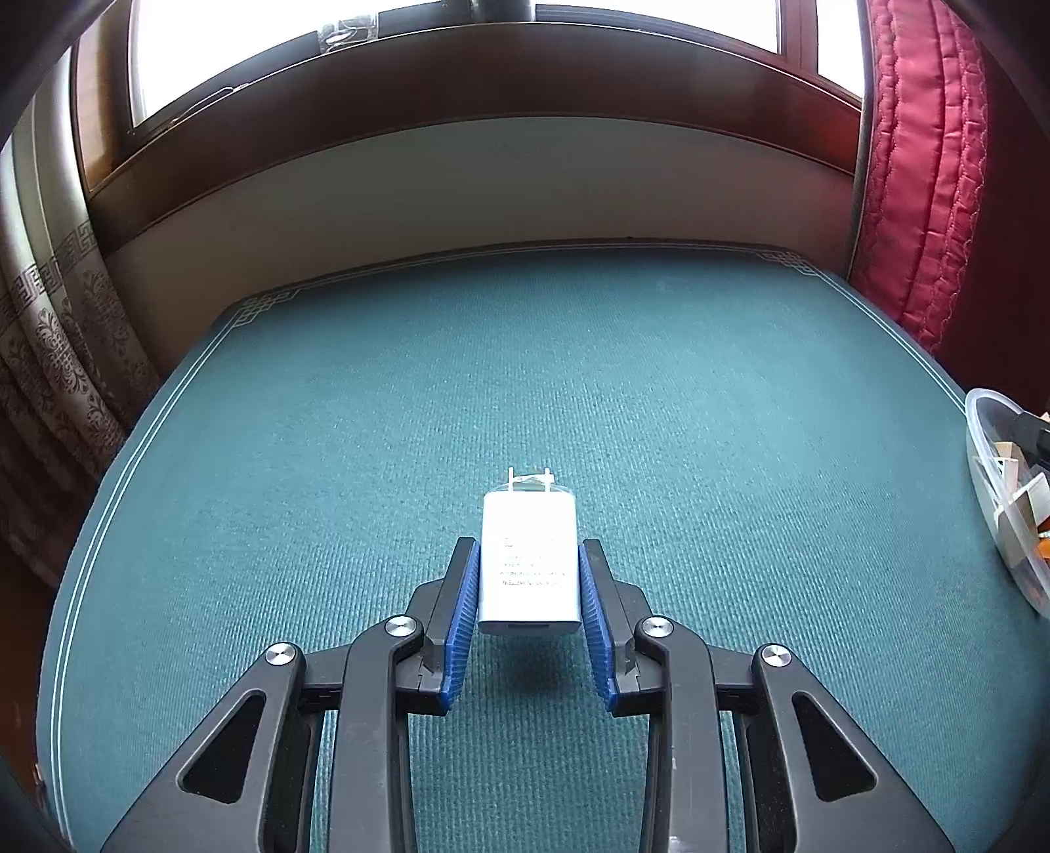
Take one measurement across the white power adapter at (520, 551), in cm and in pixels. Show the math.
Real size ≈ 2.8 cm
Edge pixels: (481, 551), (576, 553)
Size in pixels = √((576 − 481)² + (553 − 551)²) = 95 px
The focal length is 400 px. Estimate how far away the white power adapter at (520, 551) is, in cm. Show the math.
Distance from the camera = focal length × real size / size in pixels = 400 × 2.8 / 95 = 11.8 cm
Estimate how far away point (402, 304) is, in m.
0.323
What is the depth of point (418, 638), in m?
0.075
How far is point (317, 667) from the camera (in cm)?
6.7
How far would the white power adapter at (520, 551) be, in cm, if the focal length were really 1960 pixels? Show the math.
Distance from the camera = focal length × real size / size in pixels = 1960 × 2.8 / 95 = 57.8 cm
